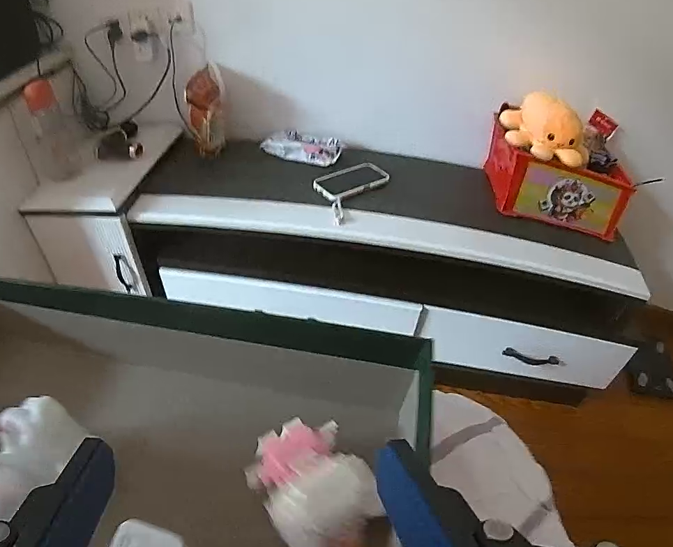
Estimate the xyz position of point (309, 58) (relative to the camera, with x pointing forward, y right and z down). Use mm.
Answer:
(931, -38, -510)

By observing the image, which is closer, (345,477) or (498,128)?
(345,477)

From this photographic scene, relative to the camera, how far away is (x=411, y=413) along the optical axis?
0.554 feet

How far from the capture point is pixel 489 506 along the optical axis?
168mm

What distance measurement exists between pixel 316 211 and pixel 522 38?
0.65 m

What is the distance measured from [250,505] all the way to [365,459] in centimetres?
5.6

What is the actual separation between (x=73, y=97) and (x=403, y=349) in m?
1.19

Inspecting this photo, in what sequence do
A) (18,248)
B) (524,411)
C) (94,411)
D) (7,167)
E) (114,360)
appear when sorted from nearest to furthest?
(94,411) → (114,360) → (7,167) → (18,248) → (524,411)

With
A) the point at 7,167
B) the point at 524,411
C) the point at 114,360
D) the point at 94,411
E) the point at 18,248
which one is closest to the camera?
the point at 94,411

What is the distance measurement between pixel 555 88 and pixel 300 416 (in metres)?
1.05

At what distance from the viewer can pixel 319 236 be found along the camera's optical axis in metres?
0.81

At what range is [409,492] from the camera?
0.300 feet

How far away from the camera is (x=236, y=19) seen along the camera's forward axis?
2.849 feet

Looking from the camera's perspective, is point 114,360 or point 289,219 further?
point 289,219

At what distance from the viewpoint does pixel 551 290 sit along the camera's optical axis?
89.2 centimetres

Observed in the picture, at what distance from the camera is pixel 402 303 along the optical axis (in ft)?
2.90

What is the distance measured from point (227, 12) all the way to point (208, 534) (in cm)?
103.1

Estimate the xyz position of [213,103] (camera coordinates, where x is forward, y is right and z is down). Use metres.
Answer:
(0.945, -0.273, -0.414)

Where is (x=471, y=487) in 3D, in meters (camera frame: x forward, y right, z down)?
(0.175, 0.067, 0.094)

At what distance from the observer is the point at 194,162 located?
0.98 metres

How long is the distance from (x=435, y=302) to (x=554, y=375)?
41.2 centimetres

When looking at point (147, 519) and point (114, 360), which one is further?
point (114, 360)

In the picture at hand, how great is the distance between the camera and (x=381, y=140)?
1059 mm
